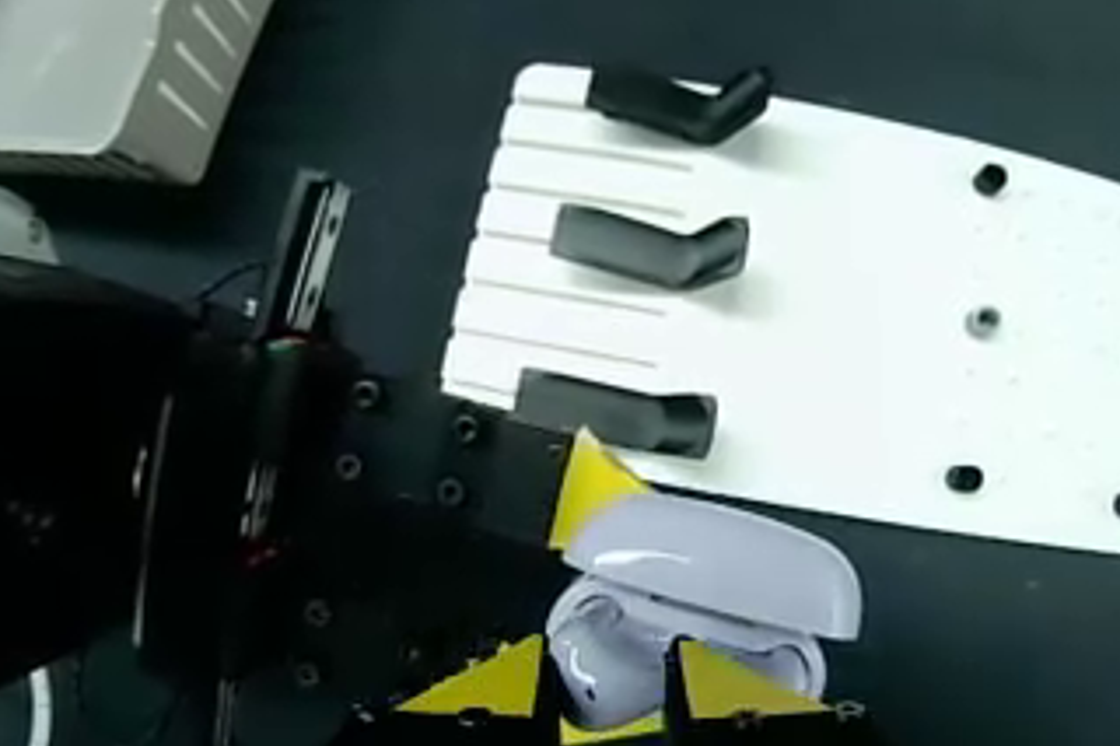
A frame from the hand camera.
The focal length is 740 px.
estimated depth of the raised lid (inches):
4.2
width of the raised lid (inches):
0.6
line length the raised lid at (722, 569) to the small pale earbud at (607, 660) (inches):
0.9
